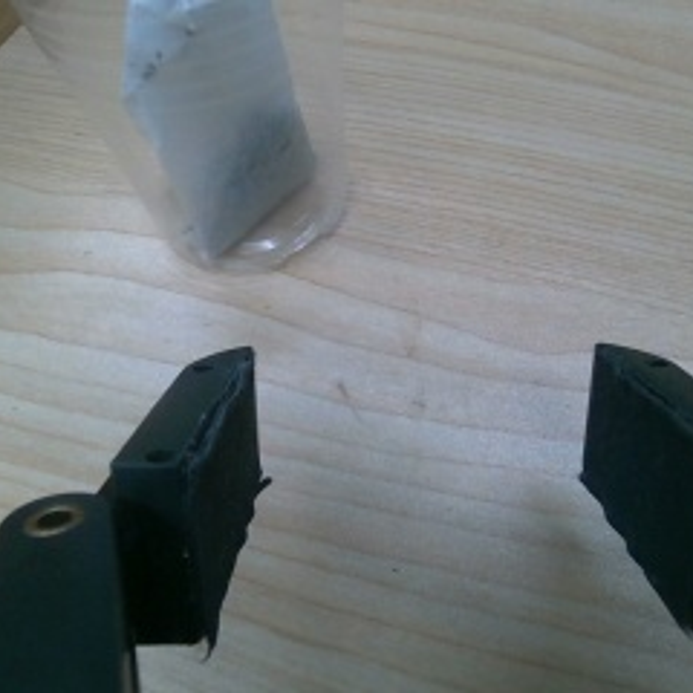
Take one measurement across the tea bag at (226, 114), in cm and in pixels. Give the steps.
True size: about 2.9 cm
Edge pixels: (149, 136), (293, 96)
Size in the image = sqrt((293 - 149)^2 + (136 - 96)^2) = 149 px
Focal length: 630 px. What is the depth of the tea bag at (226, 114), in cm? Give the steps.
Distance = focal length * true size / size in the image = 630 * 2.9 / 149 = 12.3 cm
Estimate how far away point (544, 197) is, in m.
0.16
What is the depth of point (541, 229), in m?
0.15
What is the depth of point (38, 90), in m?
0.19
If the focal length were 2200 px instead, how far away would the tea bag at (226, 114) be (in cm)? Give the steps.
Distance = focal length * true size / size in the image = 2200 * 2.9 / 149 = 42.8 cm
